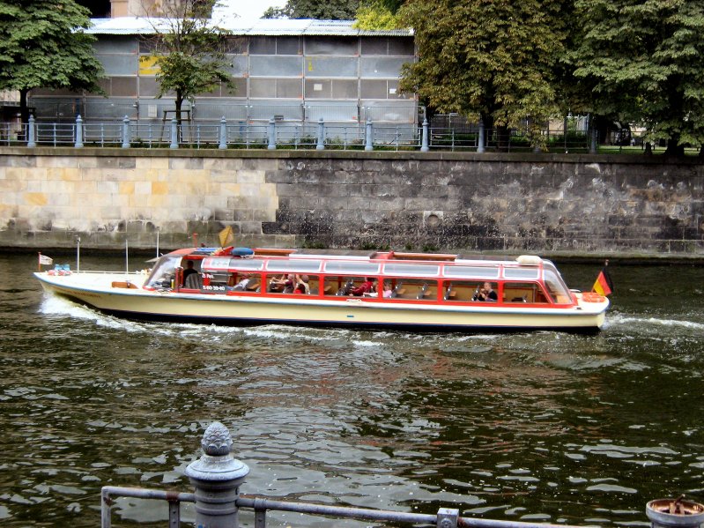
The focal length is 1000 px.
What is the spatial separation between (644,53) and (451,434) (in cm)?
2341

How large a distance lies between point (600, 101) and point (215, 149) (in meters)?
14.4

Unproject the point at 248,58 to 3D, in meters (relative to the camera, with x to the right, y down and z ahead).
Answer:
(-4.37, -8.62, 41.97)

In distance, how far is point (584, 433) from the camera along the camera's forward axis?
1680 centimetres

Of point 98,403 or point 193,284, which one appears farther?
point 193,284

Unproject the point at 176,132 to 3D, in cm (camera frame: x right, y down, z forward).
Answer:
(-675, -505, 3844)

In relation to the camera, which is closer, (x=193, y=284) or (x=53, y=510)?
(x=53, y=510)

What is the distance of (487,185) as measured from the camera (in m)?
37.1

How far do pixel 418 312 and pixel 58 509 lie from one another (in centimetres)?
1288

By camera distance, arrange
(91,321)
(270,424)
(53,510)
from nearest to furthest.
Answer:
1. (53,510)
2. (270,424)
3. (91,321)

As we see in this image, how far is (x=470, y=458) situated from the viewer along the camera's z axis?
15405 mm

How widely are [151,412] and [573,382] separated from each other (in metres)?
8.45

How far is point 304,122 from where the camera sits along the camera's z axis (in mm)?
40157

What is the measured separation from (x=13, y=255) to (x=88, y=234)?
284 centimetres

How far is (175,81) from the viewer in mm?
38847

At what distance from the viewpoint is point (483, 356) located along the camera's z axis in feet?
73.7

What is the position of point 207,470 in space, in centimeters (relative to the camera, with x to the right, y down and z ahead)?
(-128, 182, 884)

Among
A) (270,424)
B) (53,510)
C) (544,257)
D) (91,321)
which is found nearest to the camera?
(53,510)

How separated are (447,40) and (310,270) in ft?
47.0

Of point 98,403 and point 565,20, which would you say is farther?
point 565,20

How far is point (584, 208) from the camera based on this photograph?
37027 mm

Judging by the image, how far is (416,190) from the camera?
37093mm

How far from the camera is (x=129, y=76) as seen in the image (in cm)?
4254
